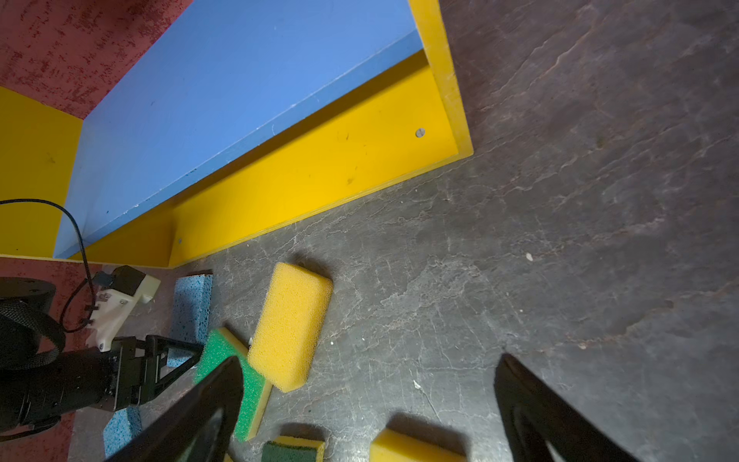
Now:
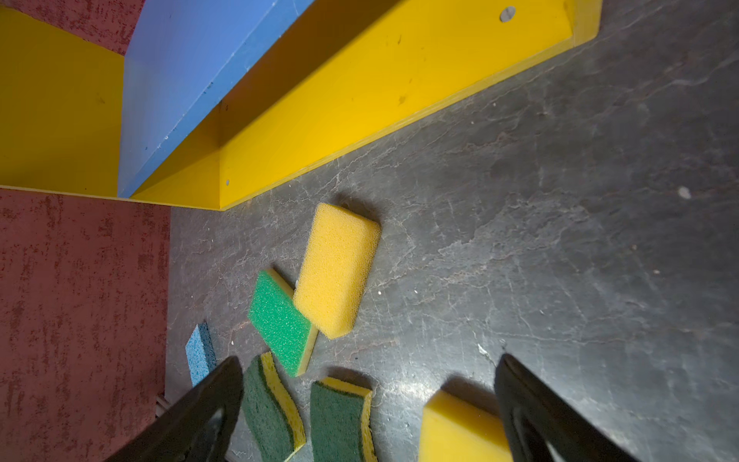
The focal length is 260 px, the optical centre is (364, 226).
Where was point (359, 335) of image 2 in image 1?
[312, 386]
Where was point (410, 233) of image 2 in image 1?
[358, 287]
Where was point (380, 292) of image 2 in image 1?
[332, 343]
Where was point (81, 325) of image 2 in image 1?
out of view
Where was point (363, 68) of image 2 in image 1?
[319, 153]
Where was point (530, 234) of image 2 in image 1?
[445, 286]
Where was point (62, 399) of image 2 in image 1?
out of view
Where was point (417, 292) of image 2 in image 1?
[364, 340]
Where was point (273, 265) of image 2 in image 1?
[225, 323]
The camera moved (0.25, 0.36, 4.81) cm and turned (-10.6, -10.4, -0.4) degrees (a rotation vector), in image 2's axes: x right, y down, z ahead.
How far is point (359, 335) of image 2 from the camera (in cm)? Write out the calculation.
Match in image 1: (312, 386)
Lens distortion: small, but non-square pixels can throw off triangulation
Estimated depth ≈ 25.9 cm
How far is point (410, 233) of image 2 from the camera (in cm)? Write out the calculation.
Match in image 1: (358, 287)
Lens distortion: small
Without the rotation = (358, 287) rotated by (10.6, 10.4, 0.4) degrees = (405, 238)
Shift in x = 405 − 410 = -5 px, too small to triangulate
Estimated depth ≈ 23.1 cm
